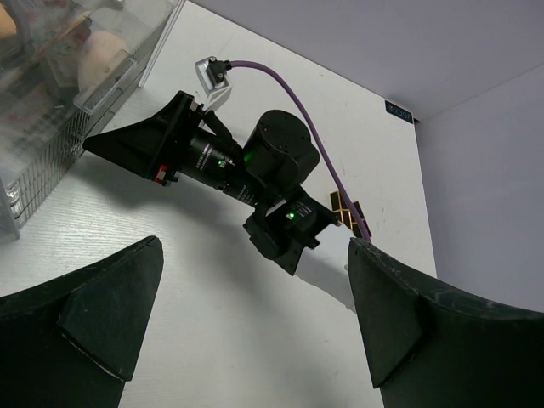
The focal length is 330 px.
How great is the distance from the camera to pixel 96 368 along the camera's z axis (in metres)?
0.094

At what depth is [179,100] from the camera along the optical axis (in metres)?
0.344

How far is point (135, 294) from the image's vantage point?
120 millimetres

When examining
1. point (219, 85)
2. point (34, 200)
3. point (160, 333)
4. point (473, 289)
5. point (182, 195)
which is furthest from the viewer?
point (473, 289)

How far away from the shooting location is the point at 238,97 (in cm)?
55.6

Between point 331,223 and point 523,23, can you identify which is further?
point 523,23

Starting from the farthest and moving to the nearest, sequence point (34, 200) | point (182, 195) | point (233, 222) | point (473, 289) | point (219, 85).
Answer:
point (473, 289), point (233, 222), point (182, 195), point (219, 85), point (34, 200)

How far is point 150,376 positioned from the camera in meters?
0.385

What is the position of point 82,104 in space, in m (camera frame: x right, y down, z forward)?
(-0.145, -0.082, 0.262)

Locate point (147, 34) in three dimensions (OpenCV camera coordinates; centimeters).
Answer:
(-11.2, -16.4, 31.3)

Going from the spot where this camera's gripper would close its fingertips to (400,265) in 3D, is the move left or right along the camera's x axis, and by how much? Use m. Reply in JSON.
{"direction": "right", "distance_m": 0.048}

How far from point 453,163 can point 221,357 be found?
0.718 m

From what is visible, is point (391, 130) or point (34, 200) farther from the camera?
point (391, 130)

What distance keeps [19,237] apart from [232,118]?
0.332 metres

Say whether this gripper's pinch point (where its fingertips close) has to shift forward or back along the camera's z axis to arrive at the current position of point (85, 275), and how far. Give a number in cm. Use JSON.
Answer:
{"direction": "back", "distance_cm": 5.3}

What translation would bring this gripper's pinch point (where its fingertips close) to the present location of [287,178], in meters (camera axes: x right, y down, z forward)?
(0.027, -0.046, 0.180)

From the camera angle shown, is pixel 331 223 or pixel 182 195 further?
pixel 182 195

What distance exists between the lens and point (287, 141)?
31.7cm

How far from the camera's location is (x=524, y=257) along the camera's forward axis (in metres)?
0.669

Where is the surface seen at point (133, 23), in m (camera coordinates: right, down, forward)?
(-0.124, -0.172, 0.309)

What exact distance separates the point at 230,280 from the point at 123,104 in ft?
0.916

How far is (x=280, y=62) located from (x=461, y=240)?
578 millimetres

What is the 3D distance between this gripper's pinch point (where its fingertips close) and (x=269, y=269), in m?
0.369

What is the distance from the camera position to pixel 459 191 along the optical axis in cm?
79.8

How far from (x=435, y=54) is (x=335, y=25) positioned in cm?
22.9

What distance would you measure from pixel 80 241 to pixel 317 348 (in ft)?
1.228

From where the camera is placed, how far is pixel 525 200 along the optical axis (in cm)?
68.2
